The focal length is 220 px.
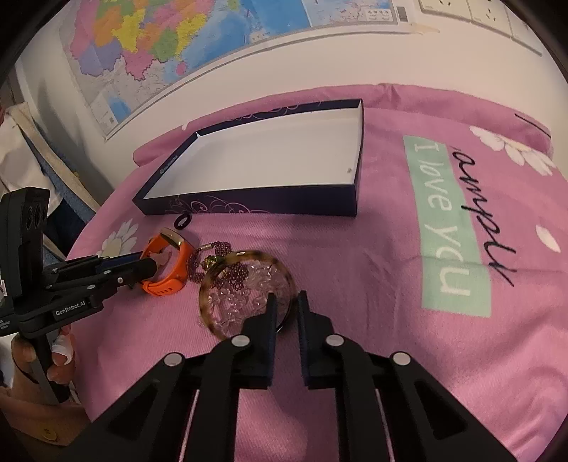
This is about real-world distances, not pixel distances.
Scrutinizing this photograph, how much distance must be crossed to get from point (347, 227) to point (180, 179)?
267mm

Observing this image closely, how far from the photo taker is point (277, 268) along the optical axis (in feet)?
0.433

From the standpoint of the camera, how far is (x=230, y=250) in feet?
0.576

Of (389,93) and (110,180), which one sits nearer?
(389,93)

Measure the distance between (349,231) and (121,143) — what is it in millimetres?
794

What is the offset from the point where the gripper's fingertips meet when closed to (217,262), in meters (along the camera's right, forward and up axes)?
(-0.044, 0.005, 0.026)

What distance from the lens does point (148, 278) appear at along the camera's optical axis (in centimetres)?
18.5

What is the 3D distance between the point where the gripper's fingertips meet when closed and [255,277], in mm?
27

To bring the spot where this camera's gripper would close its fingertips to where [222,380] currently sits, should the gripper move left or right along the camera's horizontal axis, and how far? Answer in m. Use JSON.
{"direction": "left", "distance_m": 0.020}

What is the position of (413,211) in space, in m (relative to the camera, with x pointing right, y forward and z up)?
(0.098, 0.145, 0.026)

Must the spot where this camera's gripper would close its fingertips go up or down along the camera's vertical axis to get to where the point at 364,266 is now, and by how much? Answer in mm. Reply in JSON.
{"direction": "up", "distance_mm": 24}

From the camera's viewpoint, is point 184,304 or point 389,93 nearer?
point 184,304

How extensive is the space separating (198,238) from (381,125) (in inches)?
9.97

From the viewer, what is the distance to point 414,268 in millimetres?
118

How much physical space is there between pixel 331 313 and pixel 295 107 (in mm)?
276

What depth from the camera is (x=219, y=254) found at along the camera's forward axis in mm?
176

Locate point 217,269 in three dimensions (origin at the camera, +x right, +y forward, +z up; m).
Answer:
(-0.044, 0.135, -0.015)

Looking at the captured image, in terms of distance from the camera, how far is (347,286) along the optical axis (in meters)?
0.128

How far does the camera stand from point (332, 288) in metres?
0.131

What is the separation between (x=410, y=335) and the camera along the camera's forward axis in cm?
9.6

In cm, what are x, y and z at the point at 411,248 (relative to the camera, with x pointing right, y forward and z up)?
(8.3, 12.8, -0.2)

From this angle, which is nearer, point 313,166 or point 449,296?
point 449,296

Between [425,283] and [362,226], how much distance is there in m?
0.062

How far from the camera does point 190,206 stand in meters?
0.215

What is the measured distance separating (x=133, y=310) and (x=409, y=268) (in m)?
0.235

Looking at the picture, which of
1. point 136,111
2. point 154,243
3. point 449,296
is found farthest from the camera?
point 136,111

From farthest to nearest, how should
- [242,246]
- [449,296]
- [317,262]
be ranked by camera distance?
1. [242,246]
2. [317,262]
3. [449,296]
